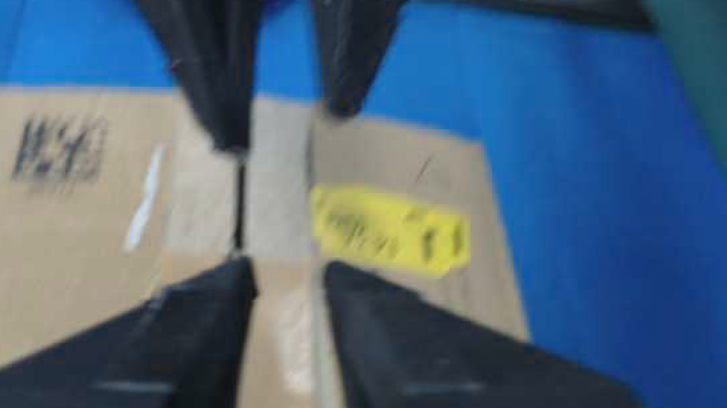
how long is the yellow sticker at pixel (363, 226) actually, not in the image
Measure in millimeters. Answer in a sentence. Measured end to end, the yellow sticker at pixel (363, 226) is approximately 61 millimeters.
